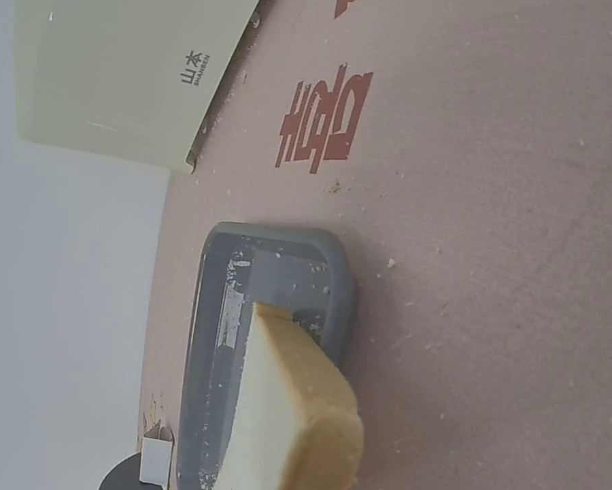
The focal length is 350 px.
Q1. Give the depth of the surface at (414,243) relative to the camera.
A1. 8.7 cm.

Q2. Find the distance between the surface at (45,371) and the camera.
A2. 40.7 cm.

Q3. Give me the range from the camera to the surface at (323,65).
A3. 14.7 cm.

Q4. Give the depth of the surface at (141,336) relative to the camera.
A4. 47.0 cm.

